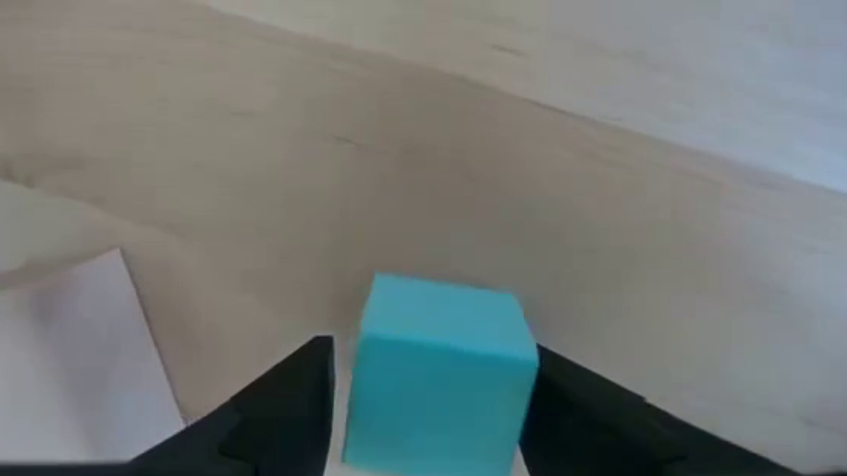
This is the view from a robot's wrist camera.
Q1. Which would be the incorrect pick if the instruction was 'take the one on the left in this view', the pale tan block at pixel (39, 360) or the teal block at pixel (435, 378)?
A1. the teal block

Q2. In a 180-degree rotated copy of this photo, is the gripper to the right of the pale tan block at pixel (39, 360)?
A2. no

